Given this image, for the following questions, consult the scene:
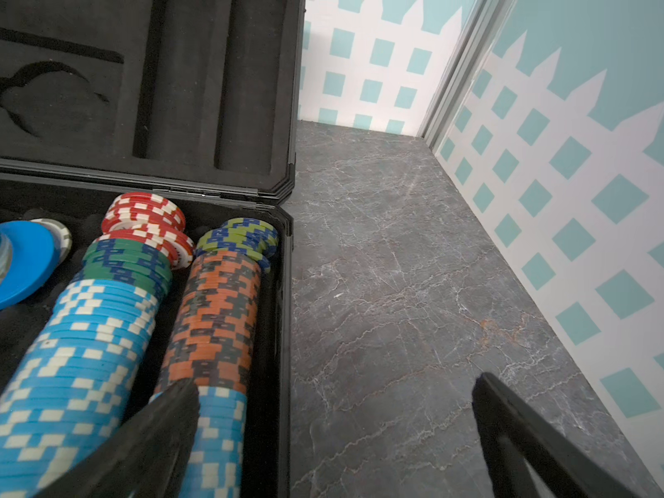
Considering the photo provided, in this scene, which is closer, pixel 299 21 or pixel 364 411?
pixel 364 411

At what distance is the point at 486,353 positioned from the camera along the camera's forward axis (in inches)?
8.81

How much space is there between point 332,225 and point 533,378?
7.96 inches

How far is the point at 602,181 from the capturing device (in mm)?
261

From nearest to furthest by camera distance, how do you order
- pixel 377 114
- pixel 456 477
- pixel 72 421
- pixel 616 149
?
pixel 72 421, pixel 456 477, pixel 616 149, pixel 377 114

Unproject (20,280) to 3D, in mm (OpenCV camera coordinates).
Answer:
(-164, 15, 147)

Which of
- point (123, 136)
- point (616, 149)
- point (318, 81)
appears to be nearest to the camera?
point (123, 136)

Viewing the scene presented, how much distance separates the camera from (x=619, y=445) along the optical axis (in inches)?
7.92

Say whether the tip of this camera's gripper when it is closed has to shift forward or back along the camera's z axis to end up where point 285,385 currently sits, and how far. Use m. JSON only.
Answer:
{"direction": "forward", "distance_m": 0.034}

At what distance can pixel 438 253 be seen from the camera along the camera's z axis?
286 millimetres

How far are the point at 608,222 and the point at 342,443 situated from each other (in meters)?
0.29

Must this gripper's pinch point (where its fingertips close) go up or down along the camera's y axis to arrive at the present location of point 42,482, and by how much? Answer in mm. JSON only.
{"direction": "down", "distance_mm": 21}

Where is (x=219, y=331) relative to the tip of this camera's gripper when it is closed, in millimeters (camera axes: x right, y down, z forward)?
(-53, -13, 34)

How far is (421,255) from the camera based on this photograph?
278 millimetres

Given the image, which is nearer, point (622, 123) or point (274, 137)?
point (274, 137)

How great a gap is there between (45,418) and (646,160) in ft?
1.33

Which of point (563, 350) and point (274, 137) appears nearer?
point (274, 137)

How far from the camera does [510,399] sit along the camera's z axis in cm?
8.1

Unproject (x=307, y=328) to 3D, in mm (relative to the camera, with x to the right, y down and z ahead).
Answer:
(-18, 53, 203)

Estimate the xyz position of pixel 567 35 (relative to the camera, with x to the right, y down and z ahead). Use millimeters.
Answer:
(250, -211, 289)

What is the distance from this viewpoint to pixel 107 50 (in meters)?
0.19

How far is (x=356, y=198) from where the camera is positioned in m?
0.31

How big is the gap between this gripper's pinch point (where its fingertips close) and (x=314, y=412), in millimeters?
86

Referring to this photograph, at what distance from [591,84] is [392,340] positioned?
0.994 ft

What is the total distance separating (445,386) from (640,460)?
5.62 inches

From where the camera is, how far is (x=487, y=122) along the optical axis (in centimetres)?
39.2

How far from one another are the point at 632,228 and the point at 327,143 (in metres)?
0.32
